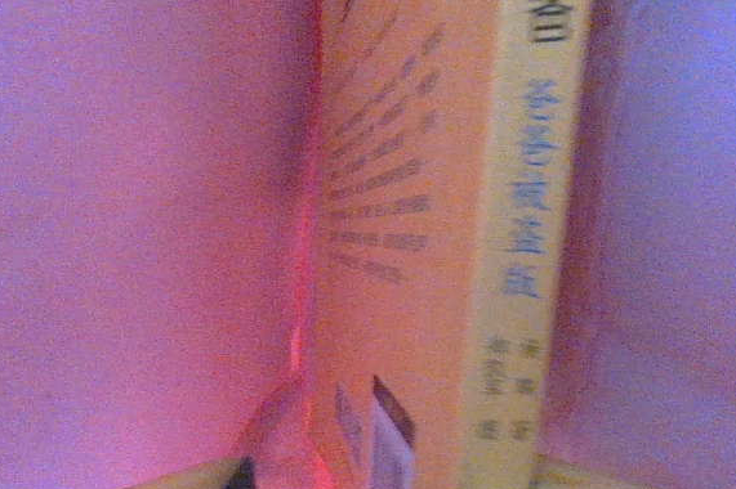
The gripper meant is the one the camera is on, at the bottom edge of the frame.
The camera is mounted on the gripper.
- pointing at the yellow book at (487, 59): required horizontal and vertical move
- right: 0.5 inches, then up: 2.8 inches
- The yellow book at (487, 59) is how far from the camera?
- 2.5 inches
